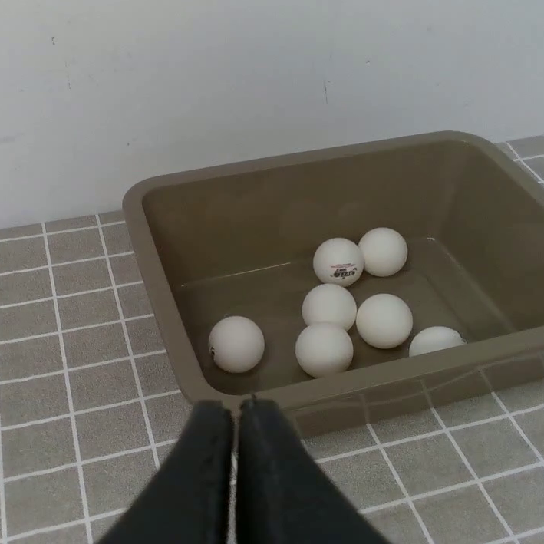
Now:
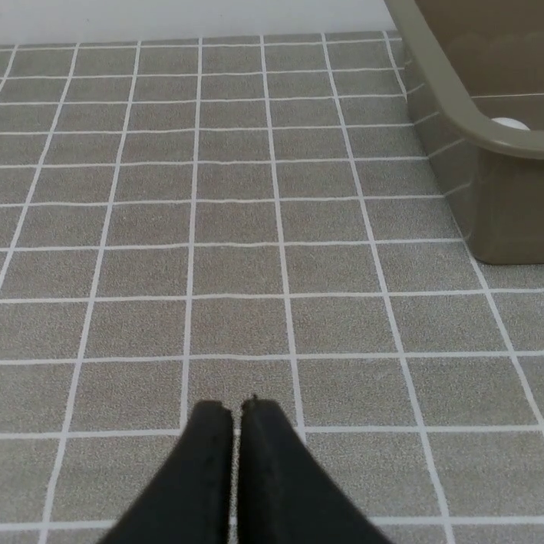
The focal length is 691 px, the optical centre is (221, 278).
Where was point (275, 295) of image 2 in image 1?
[77, 521]
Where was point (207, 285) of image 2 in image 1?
[19, 524]
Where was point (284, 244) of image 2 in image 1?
[81, 463]
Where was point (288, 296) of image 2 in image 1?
[89, 520]
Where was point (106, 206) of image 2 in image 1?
out of view
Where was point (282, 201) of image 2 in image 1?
[77, 417]
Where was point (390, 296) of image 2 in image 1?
hidden
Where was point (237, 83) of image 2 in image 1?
[26, 283]
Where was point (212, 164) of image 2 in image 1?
[12, 384]
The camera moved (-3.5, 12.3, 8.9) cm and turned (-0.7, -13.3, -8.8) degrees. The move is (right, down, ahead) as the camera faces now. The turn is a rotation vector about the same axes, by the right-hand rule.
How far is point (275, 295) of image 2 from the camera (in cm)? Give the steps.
Same point in image 1: (77, 521)
Lens distortion: small
Corrected for the turn = (77, 521) rotated by (0.7, 13.3, 8.8) degrees = (206, 493)
Disparity in y = 493 − 295 = 198 px
Pixels from centre = 493 − 278 = 215 px
Depth = (focal length × move down − pixels from centre × move ahead) / disparity = (691 × 12.3 − 215 × 8.9) / 198 = (8499.3 − 1913.5) / 198 = 6585.8 / 198 = 33.3 cm
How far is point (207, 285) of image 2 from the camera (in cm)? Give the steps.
Same point in image 1: (19, 524)
Lens distortion: small
Corrected for the turn = (19, 524) rotated by (0.7, 13.3, 8.8) degrees = (152, 484)
Disparity in y = 484 − 285 = 199 px
Pixels from centre = 484 − 278 = 206 px
Depth = (focal length × move down − pixels from centre × move ahead) / disparity = (691 × 12.3 − 206 × 8.9) / 199 = (8499.3 − 1833.4) / 199 = 6665.9 / 199 = 33.5 cm
